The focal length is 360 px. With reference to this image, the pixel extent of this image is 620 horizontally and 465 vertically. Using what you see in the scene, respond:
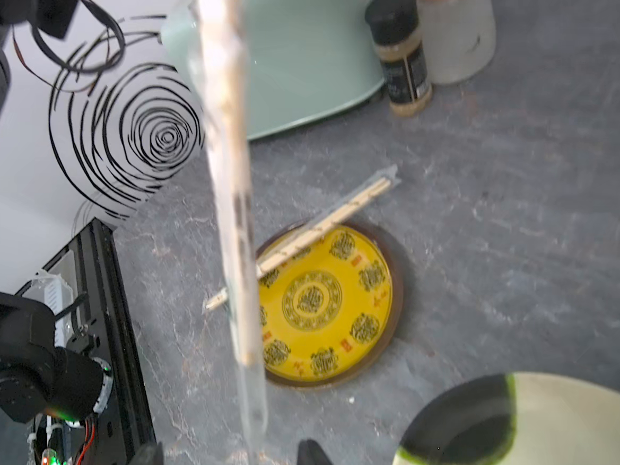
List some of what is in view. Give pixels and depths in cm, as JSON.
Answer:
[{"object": "spice jar", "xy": [399, 64], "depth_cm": 35.6}]

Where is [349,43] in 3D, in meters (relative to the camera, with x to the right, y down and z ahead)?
(0.032, -0.166, 0.365)

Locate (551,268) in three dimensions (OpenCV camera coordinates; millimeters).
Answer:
(153, 23, 277)

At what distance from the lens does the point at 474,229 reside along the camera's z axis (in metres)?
0.31

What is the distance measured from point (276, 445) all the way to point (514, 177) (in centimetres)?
26.9

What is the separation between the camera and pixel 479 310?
10.90 inches

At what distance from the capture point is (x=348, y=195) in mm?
344

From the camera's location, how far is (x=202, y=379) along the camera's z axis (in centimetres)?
32.0

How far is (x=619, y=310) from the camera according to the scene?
25.3 cm

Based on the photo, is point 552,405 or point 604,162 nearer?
point 552,405

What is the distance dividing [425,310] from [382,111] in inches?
8.67

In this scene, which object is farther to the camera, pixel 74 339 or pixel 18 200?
pixel 18 200

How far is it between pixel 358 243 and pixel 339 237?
20 mm

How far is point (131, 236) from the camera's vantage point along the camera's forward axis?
0.49 metres

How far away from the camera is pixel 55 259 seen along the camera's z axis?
54.2 centimetres

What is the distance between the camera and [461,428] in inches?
9.04

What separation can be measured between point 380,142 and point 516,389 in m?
0.24

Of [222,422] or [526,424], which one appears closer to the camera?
[526,424]
